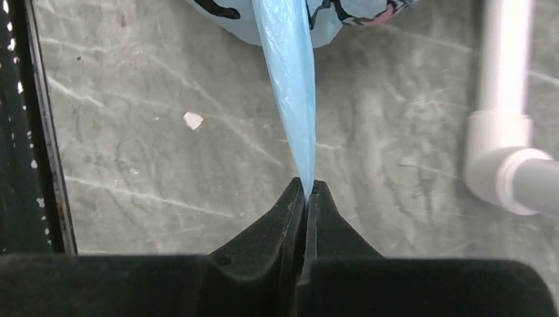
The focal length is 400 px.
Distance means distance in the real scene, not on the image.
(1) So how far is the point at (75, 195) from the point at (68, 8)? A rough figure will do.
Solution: 0.10m.
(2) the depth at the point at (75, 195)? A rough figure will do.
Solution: 0.23m.
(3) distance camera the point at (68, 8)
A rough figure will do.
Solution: 0.22m.
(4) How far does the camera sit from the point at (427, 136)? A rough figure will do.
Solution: 0.23m.
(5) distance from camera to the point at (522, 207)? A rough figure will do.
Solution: 0.18m.
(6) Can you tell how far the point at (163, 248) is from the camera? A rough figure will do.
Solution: 0.23m.
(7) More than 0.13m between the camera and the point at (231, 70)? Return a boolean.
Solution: True
